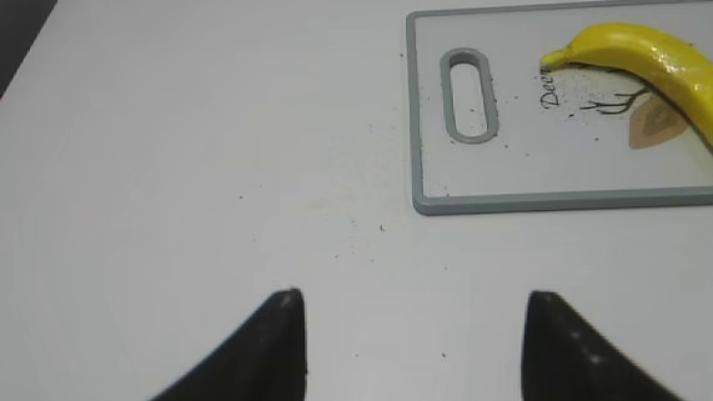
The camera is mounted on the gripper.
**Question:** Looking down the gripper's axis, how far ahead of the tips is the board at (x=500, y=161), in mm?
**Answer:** 311 millimeters.

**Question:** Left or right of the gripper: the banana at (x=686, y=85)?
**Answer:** Right.

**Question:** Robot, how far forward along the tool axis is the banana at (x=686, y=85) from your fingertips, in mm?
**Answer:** 336 millimeters.

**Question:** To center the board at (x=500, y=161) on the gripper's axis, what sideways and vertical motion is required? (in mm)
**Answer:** Right: 65 millimeters and down: 72 millimeters.

